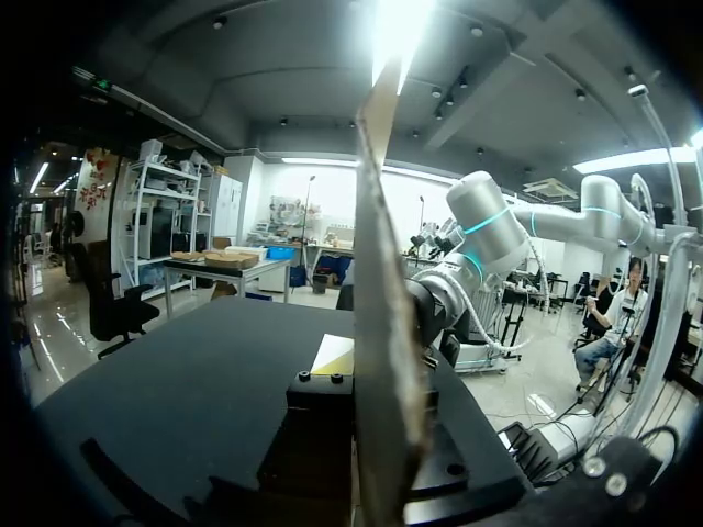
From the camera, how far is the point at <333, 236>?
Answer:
Around 472 cm
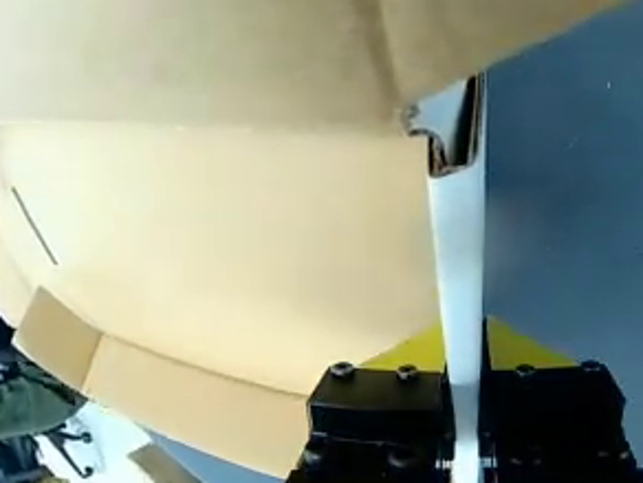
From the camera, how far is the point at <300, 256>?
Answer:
Around 12 cm
